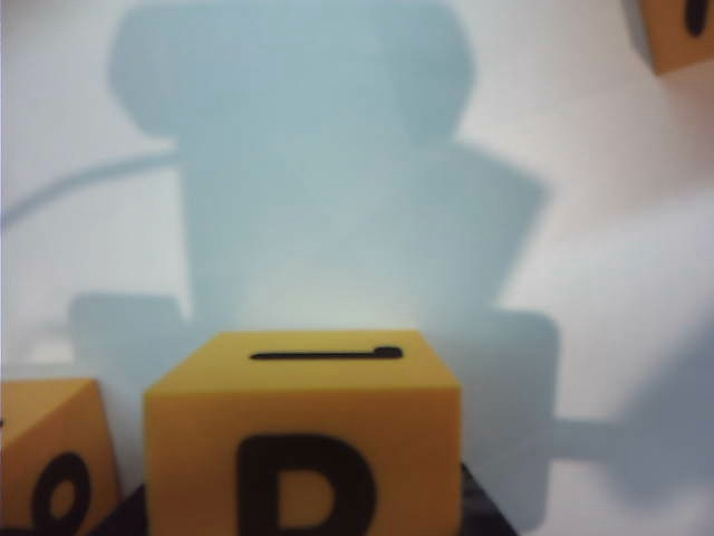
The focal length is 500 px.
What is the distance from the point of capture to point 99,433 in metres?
0.14

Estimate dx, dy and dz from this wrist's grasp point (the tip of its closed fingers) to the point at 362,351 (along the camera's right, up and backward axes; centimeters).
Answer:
(0.8, 2.0, -1.6)

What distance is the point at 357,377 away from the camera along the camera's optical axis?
0.09 metres

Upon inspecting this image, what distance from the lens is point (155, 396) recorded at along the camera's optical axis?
8.1 centimetres

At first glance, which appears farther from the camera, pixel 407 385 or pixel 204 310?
pixel 204 310

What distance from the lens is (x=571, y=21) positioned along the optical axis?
11.1cm

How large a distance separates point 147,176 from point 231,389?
71 millimetres

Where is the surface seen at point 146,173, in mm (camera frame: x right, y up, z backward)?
(-55, 24, -128)

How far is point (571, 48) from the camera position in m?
0.11

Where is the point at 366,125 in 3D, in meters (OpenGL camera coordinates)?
(0.000, 0.034, -0.120)

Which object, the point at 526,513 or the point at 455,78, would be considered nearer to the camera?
the point at 455,78

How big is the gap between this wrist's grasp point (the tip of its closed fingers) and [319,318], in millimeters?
45

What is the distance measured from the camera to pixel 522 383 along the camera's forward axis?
0.13 meters

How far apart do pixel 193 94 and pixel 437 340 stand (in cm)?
8.6

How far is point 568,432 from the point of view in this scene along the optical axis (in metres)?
0.13

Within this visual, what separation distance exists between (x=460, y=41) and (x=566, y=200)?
0.144 feet

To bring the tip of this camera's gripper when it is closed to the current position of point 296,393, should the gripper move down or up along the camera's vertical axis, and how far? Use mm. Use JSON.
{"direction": "up", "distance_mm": 18}

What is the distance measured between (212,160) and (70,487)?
0.09 m

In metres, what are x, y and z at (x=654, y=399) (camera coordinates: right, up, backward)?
(0.073, -0.033, -0.129)

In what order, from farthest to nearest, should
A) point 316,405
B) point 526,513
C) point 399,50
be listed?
point 526,513 → point 399,50 → point 316,405

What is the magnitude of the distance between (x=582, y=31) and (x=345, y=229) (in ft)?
0.23

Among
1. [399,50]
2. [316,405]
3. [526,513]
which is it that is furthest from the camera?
[526,513]

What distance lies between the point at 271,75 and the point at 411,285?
6.1 centimetres

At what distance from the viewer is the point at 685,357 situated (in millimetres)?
126

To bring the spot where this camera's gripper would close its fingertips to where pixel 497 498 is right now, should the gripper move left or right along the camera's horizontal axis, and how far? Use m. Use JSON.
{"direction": "right", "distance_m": 0.045}

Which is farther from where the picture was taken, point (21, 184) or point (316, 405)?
point (21, 184)

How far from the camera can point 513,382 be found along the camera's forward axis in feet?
0.43
